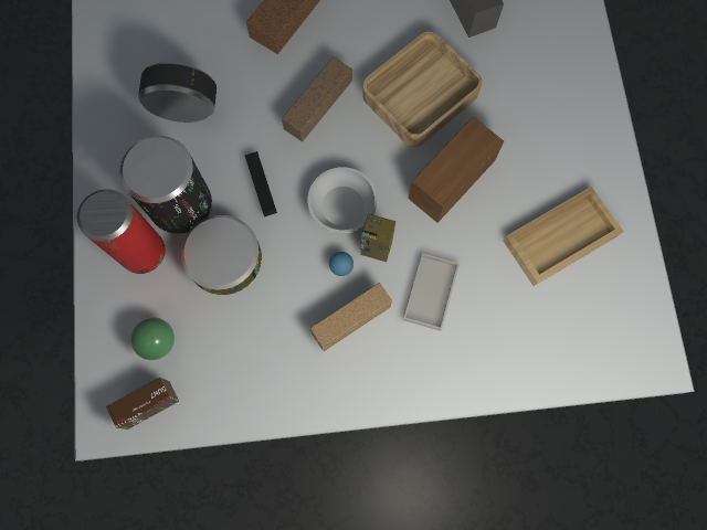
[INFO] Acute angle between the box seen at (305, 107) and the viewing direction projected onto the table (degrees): 37
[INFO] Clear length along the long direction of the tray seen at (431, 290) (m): 0.07
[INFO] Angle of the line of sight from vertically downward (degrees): 15
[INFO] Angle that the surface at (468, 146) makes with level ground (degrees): 0
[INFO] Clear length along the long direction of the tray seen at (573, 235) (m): 0.10
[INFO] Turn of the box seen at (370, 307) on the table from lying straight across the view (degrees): 34
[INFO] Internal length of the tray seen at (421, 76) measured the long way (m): 0.11
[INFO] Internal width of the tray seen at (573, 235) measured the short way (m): 0.05
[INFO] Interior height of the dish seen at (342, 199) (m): 0.02
